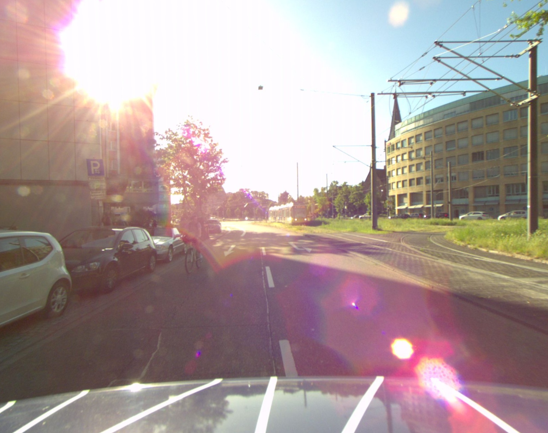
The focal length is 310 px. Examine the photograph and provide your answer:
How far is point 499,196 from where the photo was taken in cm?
6226

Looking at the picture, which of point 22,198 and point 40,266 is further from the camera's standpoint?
point 22,198

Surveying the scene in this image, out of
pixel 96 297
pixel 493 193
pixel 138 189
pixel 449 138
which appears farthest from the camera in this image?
pixel 449 138

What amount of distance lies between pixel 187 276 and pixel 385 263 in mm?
5957

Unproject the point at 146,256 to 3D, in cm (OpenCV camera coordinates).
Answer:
(-372, 118, 918)

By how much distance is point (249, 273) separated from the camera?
951 cm

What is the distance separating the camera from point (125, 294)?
743cm

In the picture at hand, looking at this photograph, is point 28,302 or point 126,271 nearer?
point 28,302

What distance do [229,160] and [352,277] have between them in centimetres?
3375

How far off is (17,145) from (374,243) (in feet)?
60.9

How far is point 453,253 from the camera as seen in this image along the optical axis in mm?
11886

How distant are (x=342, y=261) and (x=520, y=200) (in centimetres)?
6601

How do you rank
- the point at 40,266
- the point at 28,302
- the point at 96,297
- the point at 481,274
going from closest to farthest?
1. the point at 28,302
2. the point at 40,266
3. the point at 96,297
4. the point at 481,274

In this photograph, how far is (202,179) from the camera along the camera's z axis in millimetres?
43553

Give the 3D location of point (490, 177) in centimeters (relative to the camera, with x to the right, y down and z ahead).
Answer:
(4320, -773, 6277)

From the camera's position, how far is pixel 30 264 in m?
4.88

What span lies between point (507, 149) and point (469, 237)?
60.6m

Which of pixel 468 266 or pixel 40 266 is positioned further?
pixel 468 266

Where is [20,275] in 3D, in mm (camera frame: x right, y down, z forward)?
(-3647, 854, 4508)

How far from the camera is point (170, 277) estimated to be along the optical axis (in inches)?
369

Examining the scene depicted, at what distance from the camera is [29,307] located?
464 centimetres

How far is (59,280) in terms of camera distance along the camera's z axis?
536 cm

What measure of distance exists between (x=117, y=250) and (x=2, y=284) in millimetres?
3392
